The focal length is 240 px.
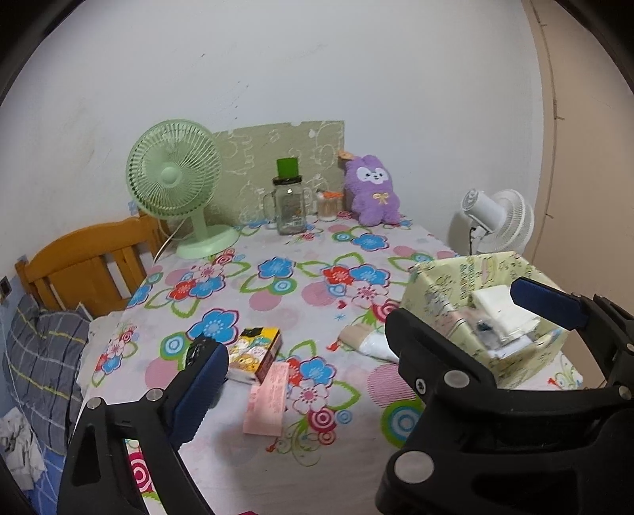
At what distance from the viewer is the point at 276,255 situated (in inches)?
20.03

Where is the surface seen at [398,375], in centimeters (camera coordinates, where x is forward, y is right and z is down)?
(25.1, 8.9, 11.2)

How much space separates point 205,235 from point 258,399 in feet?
1.545

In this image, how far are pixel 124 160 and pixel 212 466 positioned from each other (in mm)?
782

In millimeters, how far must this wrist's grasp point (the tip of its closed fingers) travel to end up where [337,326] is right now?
201

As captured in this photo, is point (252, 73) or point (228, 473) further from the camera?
point (252, 73)

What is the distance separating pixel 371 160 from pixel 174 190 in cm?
52.8

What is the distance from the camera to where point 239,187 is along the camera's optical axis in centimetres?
64.0

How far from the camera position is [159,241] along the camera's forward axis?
614 millimetres

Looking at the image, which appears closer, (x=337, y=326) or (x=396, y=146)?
(x=337, y=326)

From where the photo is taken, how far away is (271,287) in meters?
0.412

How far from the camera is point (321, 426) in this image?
208 millimetres

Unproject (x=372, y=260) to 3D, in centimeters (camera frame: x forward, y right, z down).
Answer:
(47.0, 10.4, -3.1)

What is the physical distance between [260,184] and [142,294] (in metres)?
0.435

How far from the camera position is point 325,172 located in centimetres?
67.3

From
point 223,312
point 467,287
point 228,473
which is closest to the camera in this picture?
point 228,473

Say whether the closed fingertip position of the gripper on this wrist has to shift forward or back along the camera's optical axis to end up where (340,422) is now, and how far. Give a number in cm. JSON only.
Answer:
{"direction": "forward", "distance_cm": 8.0}

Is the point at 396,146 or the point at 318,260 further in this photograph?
the point at 396,146

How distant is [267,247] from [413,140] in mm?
581

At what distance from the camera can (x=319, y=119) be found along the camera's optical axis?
0.584m

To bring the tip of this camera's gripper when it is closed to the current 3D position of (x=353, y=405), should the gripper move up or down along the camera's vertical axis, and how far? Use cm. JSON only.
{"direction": "down", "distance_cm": 9.8}

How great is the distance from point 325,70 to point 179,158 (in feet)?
1.553

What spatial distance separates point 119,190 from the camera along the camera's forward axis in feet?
1.730

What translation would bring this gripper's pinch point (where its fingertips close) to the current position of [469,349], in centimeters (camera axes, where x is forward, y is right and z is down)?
(3.4, 12.2, 2.4)

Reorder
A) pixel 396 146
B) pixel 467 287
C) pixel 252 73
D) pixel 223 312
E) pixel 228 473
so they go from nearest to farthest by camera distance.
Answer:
pixel 228 473 → pixel 467 287 → pixel 223 312 → pixel 252 73 → pixel 396 146

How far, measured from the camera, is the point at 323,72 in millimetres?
505

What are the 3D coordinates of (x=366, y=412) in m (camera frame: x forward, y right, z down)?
(0.217, 0.048, 0.138)
